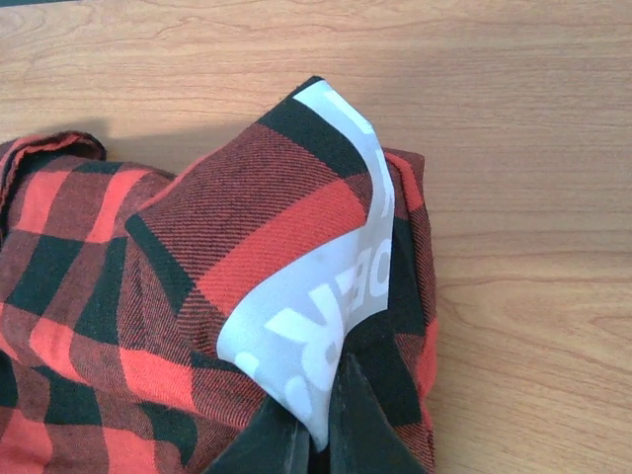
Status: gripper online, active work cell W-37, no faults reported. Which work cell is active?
The active work cell is W-37.
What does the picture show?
A dark gripper is pinching a red and black checked cloth with a white lettered band, on a wood-grain surface.
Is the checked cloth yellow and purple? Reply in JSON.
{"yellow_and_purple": false, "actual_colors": ["red", "black"]}
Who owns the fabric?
Can't tell from the photo.
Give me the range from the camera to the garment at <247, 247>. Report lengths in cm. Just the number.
9
